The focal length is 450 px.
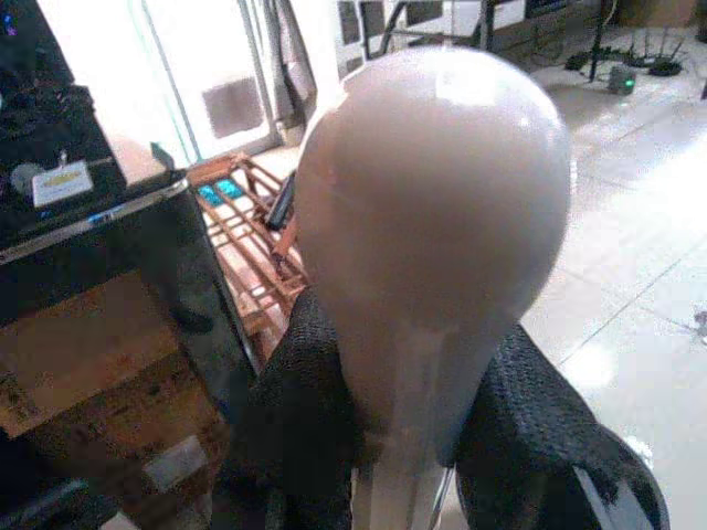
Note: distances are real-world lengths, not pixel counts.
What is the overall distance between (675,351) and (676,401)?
14.1 cm

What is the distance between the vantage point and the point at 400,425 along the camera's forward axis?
64mm

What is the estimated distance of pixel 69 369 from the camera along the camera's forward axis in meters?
0.54

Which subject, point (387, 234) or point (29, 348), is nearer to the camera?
point (387, 234)

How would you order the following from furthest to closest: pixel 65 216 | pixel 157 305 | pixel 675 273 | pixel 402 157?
pixel 675 273 > pixel 157 305 > pixel 65 216 > pixel 402 157

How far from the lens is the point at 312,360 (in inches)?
2.62

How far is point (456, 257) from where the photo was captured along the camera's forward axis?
5.5 cm

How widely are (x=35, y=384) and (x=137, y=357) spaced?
0.11m

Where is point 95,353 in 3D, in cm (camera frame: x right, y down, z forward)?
(-32.2, 10.8, 55.3)

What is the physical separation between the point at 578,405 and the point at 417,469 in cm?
2.7

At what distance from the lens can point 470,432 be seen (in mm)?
70

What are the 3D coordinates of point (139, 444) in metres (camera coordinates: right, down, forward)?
(-0.358, 0.293, 0.740)

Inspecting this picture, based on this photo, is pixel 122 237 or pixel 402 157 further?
pixel 122 237

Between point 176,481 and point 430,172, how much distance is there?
941 mm

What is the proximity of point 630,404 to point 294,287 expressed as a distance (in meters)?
0.74

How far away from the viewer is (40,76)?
2.568ft

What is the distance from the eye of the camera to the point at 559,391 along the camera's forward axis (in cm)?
6.5

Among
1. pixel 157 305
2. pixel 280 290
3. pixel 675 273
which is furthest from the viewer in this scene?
pixel 675 273

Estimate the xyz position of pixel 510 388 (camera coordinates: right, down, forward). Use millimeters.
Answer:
(22, 17, 64)

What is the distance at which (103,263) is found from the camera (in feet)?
1.35

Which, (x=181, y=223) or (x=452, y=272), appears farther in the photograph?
(x=181, y=223)

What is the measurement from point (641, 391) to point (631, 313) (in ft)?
0.78

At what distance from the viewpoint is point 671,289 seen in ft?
3.79
